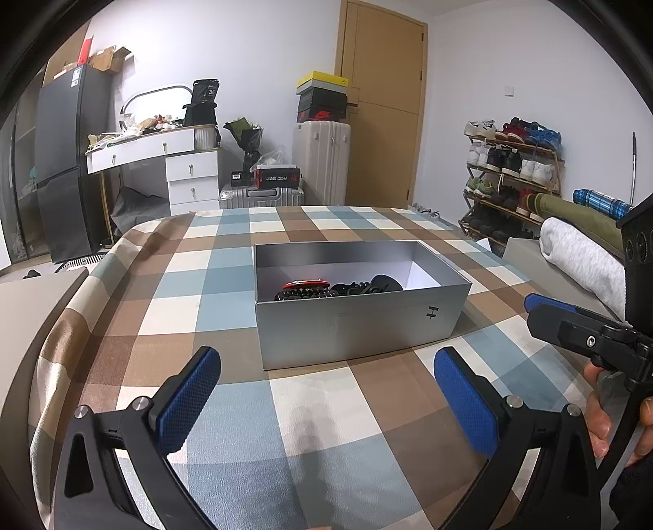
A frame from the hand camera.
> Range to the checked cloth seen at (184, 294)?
about 0.258 m
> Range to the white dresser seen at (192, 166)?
about 1.256 m
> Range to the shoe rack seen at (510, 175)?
about 1.057 m
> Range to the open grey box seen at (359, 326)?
about 0.183 m
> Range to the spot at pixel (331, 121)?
about 1.346 m
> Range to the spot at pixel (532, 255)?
about 0.366 m
